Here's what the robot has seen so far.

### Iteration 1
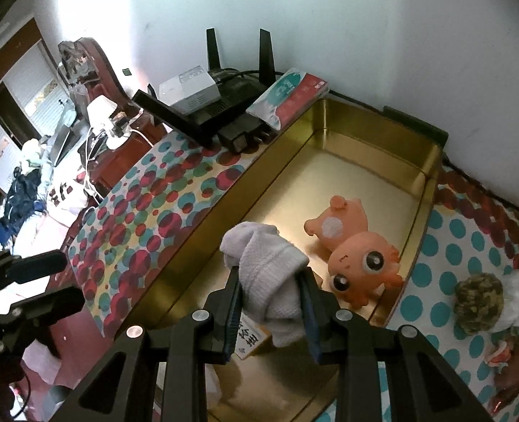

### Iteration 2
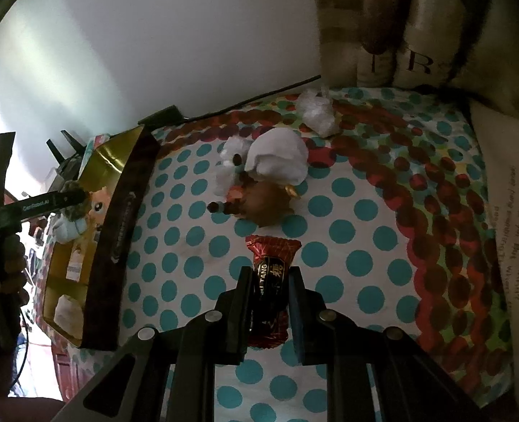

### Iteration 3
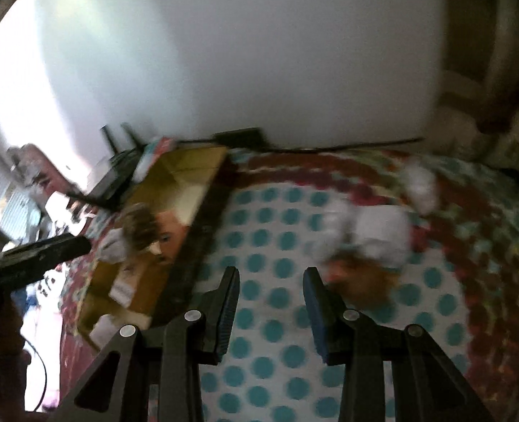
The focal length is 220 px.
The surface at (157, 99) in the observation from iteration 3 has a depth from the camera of 14.0 in.
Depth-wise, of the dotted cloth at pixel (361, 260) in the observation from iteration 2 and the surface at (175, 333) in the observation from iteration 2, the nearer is the surface at (175, 333) in the observation from iteration 2.
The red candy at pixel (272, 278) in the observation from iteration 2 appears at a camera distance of 4.2 in.
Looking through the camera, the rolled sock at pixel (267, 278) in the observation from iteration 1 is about 3.8 in away.
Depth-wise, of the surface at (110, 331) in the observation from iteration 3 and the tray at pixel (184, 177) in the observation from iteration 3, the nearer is the surface at (110, 331) in the observation from iteration 3.
